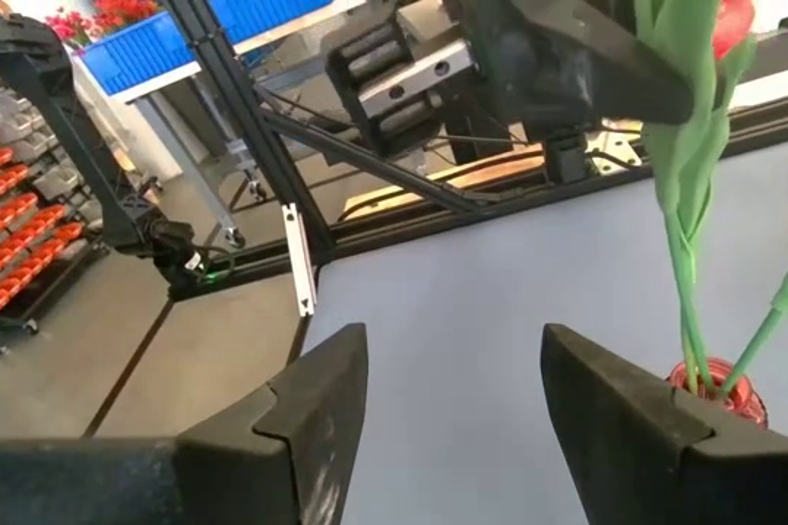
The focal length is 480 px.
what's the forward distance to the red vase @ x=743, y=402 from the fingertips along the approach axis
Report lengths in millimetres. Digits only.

93

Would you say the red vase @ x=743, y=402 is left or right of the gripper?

right

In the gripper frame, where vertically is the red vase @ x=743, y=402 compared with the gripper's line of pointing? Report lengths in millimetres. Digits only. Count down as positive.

84

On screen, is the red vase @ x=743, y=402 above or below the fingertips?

below

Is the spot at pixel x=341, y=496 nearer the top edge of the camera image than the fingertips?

no

